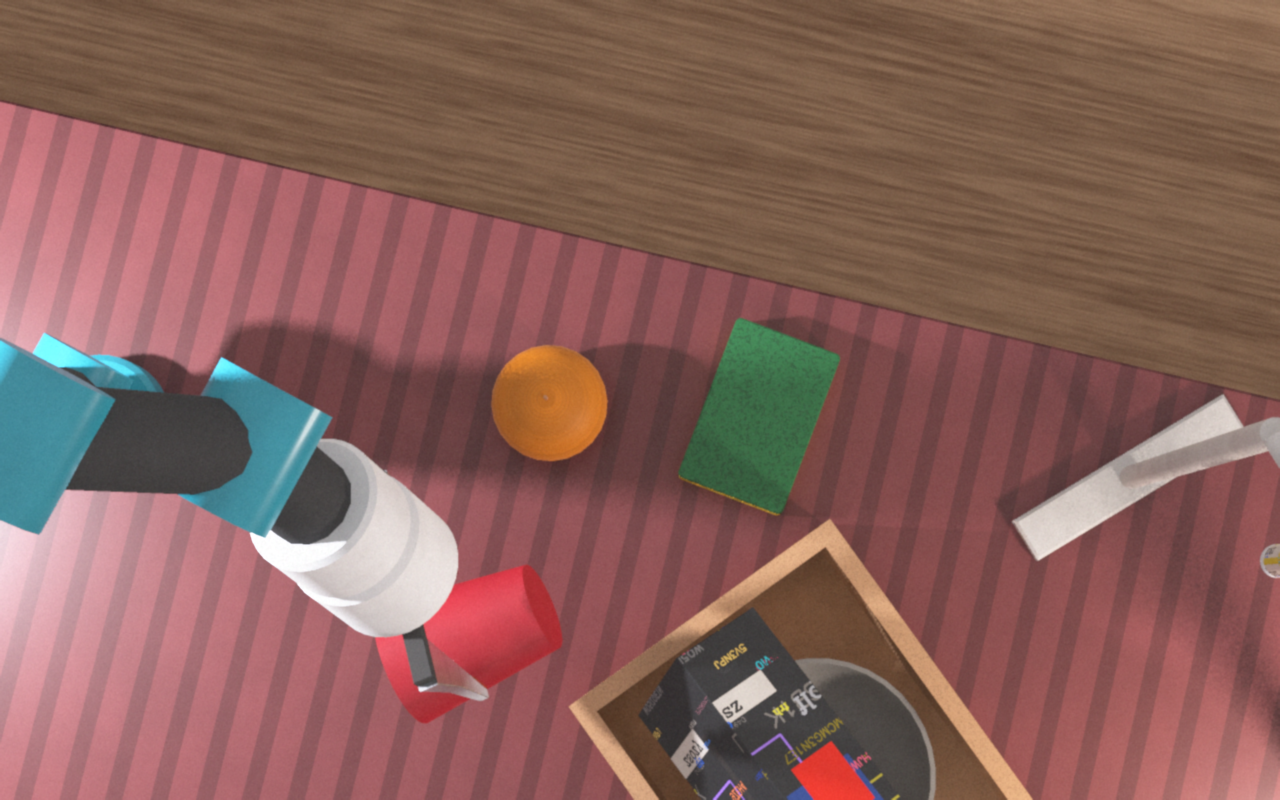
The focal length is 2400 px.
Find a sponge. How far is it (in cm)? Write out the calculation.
Pixel: (759, 416)
Endpoints: (728, 496), (789, 336)
Apparent span = sqrt((789 - 728)**2 + (496 - 336)**2) = 171 px
Real span ~ 11.1 cm
Distance = focal length * real span / apparent span = 2400 * 11.1 / 171 = 155.8 cm
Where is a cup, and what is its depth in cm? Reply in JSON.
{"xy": [479, 636], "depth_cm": 136.3}
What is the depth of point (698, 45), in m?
2.334
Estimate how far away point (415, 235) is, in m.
1.596
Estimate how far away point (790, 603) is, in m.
1.566
